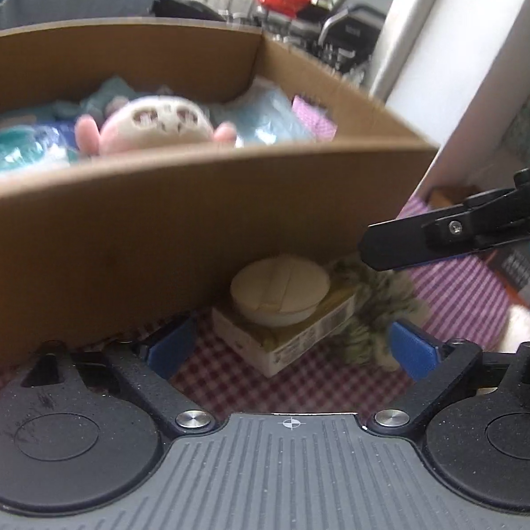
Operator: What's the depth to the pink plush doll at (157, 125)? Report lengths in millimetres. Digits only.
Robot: 189
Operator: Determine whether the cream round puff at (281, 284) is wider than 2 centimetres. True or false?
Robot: true
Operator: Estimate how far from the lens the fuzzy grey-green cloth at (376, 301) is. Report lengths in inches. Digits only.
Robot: 8.5
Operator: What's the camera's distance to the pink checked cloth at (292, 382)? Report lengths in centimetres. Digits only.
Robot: 18.2
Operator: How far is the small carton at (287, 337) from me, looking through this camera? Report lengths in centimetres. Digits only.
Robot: 14.6
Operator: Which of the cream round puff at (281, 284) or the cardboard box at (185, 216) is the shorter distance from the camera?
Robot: cardboard box
